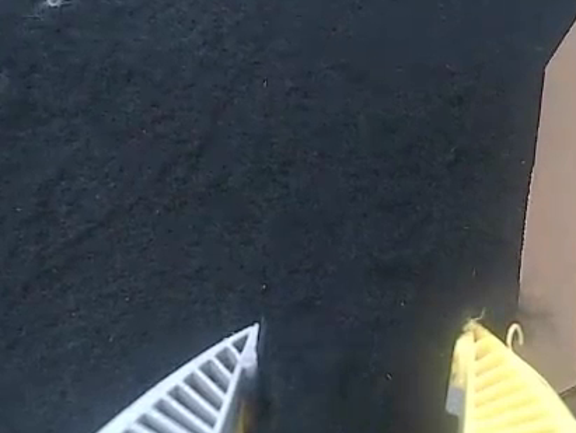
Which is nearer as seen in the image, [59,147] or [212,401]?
[212,401]

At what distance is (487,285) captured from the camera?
8.62 inches

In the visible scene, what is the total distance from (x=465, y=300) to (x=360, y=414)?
0.055 m

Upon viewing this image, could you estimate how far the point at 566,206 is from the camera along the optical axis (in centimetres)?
19.9

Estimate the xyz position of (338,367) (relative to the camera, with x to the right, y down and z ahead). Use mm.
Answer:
(16, 48, 200)

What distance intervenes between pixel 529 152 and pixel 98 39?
0.176 metres

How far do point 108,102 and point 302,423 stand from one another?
0.138 metres

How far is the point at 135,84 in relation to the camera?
252 mm

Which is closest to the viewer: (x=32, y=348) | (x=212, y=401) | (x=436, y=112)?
(x=212, y=401)

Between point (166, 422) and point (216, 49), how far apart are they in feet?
0.632

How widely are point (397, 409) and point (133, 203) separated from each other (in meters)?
0.112

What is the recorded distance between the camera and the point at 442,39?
0.281 meters

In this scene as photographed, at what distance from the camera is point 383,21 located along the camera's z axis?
284mm

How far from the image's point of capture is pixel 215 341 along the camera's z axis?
201 mm

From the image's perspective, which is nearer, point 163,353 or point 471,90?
point 163,353

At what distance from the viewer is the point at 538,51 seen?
0.924 feet

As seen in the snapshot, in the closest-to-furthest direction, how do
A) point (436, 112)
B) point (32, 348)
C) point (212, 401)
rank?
point (212, 401) → point (32, 348) → point (436, 112)

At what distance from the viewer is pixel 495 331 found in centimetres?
20.9

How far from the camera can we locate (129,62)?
0.258 meters

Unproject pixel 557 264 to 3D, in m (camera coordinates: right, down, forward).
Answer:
(0.084, 0.015, 0.194)

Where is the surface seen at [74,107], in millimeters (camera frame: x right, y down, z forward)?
(-78, -40, 243)

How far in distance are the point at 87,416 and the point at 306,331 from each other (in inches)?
2.73
